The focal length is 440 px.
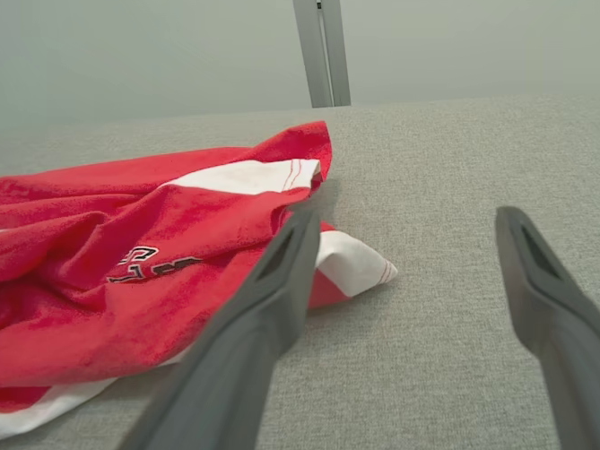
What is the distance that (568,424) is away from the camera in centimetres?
6.4

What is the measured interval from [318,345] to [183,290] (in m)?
0.071

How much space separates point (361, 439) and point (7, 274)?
19.1 centimetres

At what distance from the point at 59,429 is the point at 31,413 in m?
0.015

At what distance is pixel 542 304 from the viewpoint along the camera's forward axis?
7.6cm

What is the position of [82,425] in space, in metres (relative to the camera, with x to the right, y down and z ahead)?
(-0.094, 0.088, 0.223)

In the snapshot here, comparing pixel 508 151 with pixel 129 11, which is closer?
pixel 508 151

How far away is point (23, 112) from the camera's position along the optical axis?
0.862 metres

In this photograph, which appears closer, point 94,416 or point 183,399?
point 183,399

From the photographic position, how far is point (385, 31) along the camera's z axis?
2.230ft

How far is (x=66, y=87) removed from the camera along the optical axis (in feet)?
2.687

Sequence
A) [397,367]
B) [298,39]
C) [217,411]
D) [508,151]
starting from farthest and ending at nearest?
[298,39], [508,151], [397,367], [217,411]

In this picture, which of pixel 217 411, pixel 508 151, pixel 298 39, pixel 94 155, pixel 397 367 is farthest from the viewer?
pixel 298 39

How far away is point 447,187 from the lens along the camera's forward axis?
1.021 feet

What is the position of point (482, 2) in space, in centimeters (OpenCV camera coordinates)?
(28.1, -34.8, 62.3)

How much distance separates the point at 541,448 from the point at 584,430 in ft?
0.472

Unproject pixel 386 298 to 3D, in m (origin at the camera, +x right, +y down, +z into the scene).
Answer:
(0.048, 0.041, 0.244)

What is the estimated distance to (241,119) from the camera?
0.469m

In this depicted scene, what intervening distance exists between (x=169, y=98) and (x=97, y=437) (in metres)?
0.681

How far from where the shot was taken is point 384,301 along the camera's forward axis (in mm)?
242

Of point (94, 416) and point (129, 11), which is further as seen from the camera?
point (129, 11)

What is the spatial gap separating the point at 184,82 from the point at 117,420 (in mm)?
665

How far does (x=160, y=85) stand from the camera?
0.793 m
